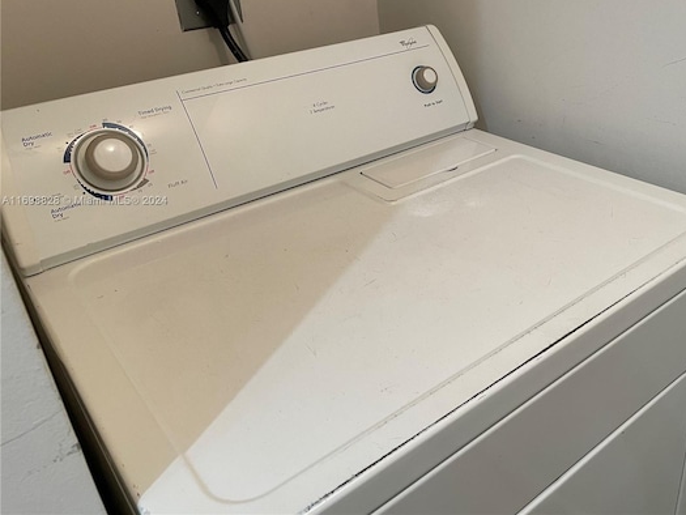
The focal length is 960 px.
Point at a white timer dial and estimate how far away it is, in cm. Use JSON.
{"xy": [109, 160], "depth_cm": 116.0}
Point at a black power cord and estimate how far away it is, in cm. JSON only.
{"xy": [217, 9], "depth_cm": 138.8}
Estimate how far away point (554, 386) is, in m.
0.975
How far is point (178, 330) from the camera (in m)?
1.017
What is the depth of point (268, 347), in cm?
98.6
